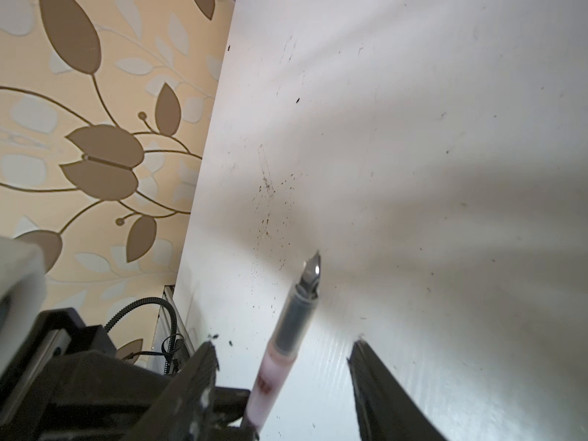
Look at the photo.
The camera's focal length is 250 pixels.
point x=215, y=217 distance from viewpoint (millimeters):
433
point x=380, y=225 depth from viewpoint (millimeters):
175
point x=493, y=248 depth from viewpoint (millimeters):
126
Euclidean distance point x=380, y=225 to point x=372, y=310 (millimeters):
54
